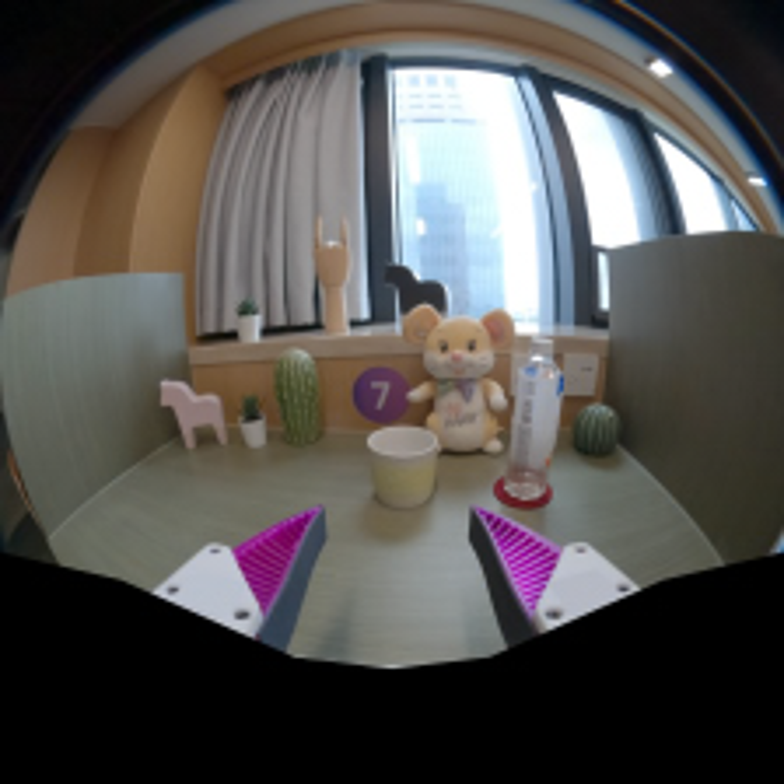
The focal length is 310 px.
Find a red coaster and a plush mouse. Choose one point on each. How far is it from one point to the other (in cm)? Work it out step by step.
Red coaster: pixel (498, 491), depth ≈ 40.4 cm
Plush mouse: pixel (460, 348), depth ≈ 48.3 cm
Difference in the image plane ≈ 21.7 cm
Depth difference = 48.3 - 40.4 = 7.9 cm
Straight-line distance = √(difference in the image plane² + depth difference²) = √(21.7² + 7.9²) = 23.1 cm
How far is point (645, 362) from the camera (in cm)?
40.2
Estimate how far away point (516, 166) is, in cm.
99.1
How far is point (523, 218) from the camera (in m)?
1.06
